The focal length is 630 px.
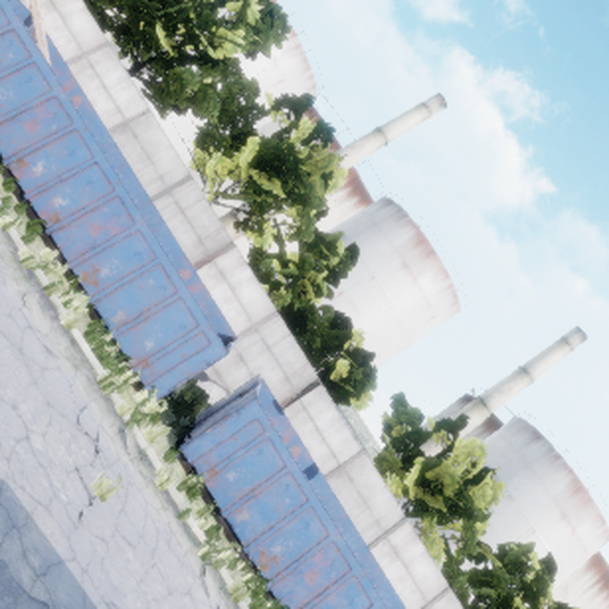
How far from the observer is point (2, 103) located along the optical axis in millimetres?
16138

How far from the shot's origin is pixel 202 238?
23.3 meters

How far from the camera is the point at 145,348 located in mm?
16502

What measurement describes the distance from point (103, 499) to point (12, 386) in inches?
90.4

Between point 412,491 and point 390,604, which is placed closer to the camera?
point 390,604

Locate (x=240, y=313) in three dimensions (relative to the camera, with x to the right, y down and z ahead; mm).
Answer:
(-2158, 114, 23541)

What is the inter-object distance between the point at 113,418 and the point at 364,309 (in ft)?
133

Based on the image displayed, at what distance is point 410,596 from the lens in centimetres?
2416

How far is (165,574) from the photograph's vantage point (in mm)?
12207

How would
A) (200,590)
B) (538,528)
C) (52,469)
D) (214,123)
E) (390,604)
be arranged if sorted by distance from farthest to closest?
(538,528) > (214,123) > (390,604) > (200,590) > (52,469)

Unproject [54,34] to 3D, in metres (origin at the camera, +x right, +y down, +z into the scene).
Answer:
(-8.95, -9.88, 22.92)

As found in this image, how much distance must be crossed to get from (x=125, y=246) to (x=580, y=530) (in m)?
52.0

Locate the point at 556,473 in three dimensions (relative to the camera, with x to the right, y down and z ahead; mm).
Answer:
(22055, 14242, 55596)

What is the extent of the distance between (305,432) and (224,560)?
8603 millimetres

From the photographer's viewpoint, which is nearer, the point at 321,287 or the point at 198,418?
the point at 198,418

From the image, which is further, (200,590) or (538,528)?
(538,528)

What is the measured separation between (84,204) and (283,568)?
10111mm

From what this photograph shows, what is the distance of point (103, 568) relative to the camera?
1028cm

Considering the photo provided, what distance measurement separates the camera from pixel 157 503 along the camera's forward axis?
13773 mm

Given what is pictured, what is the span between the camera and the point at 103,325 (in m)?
15.2

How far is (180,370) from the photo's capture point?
16510 millimetres

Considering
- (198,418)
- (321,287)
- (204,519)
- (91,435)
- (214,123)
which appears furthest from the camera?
(321,287)

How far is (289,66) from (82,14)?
3360cm
